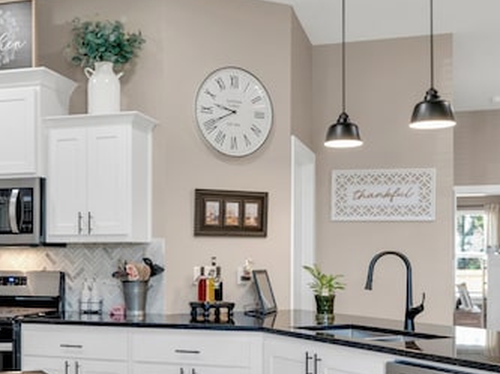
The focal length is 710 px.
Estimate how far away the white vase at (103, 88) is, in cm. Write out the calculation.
Edge pixels: (103, 61), (103, 114)
Physical size ≈ 33.2 cm
Size in the image = 114 - 61 = 53 px
Depth = focal length · physical size / size in the image = 710 · 33.2 / 53 = 444.8 cm
